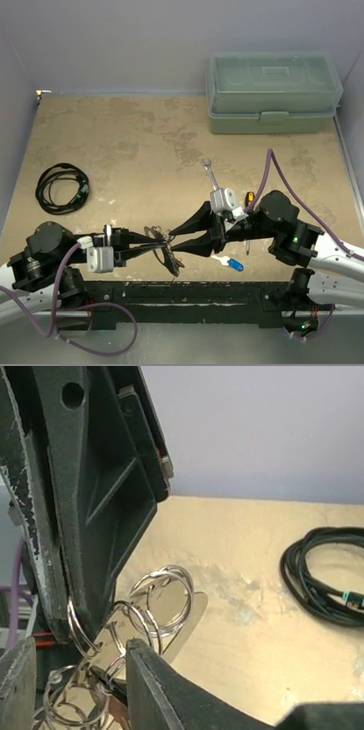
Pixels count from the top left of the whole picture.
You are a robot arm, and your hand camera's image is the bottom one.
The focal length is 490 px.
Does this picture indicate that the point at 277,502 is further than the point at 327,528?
Yes

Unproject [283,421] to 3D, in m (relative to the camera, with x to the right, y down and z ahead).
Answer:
(0.136, -0.175, 0.710)

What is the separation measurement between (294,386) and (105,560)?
57.4 centimetres

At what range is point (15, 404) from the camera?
165 millimetres

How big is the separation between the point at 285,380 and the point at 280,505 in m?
0.176

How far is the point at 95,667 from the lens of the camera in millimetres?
157

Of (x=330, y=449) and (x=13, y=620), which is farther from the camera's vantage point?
(x=330, y=449)

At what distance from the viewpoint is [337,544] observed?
0.689 meters

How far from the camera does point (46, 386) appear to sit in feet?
0.536

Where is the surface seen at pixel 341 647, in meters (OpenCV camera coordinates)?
(0.166, 0.106, 0.558)

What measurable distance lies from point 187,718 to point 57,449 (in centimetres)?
11.2

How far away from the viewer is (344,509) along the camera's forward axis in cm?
75.4

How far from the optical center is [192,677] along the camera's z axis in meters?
0.505

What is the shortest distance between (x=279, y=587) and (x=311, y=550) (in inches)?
3.56

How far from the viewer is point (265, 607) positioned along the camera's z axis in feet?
1.937

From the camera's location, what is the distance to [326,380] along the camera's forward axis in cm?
67.7

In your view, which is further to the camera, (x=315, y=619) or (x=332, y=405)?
(x=332, y=405)
